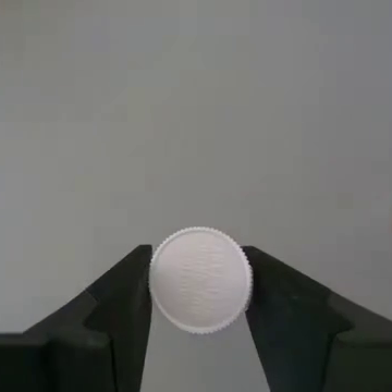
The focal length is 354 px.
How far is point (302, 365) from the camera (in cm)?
6.8
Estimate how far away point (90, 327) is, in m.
0.059
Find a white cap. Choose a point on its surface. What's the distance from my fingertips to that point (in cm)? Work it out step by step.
Where the fingertips would meet: at (198, 261), depth: about 11.0 cm
White cap: at (201, 279), depth: about 8.7 cm
Forward = object depth - fingertip depth = 8.7 - 11.0 = -2.3 cm
Right of the fingertips: about -0.1 cm
Down from the fingertips: about 0.1 cm
Total distance = sqrt(forward^2 + right^2 + down^2) = sqrt((-2.3)^2 + (-0.1)^2 + 0.1^2) = 2.3 cm
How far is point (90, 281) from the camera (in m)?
0.200
